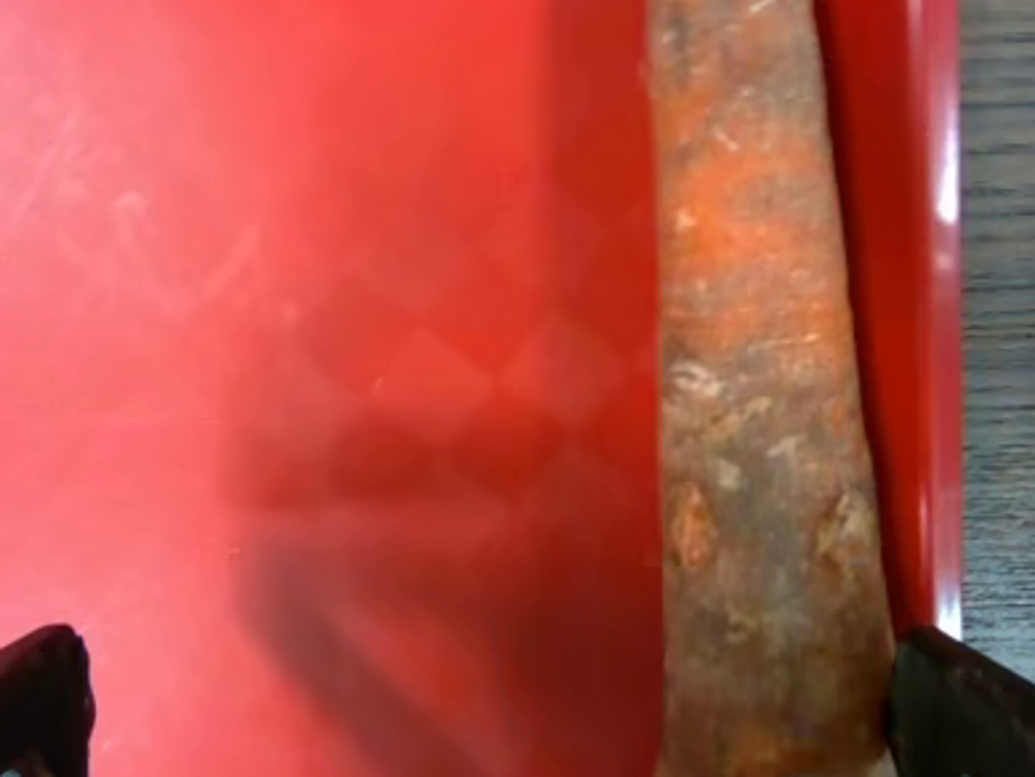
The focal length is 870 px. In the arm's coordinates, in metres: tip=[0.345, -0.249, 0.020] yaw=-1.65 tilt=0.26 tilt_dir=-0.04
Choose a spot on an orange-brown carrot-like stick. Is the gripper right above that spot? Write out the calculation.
Orange-brown carrot-like stick: pixel (778, 645)
Going straight down, the gripper lands at: (489, 567)
Gap right in the image ≈ 0.033 m
Gap up in the image ≈ 0.003 m
Image right, in the arm's axes = (cos(yaw), sin(yaw)) = (cos(-1.65), sin(-1.65)) = (-0.079, -0.997)
Image up, in the arm's axes = (-sin(yaw), cos(yaw)) = (0.997, -0.079)
Move = gap right · image right + gap up · image up = 0.033 · (-0.079, -0.997) + 0.003 · (0.997, -0.079) = (0.000, -0.033) m
Goal = tip + move = (0.345, -0.249) + (0.000, -0.033) = (0.345, -0.282) m
Distance to move = √(0.000² + (-0.033)²) = 0.033 m
Lined up (within 0.02 m)? 0.033 ≥ 0.02, so no
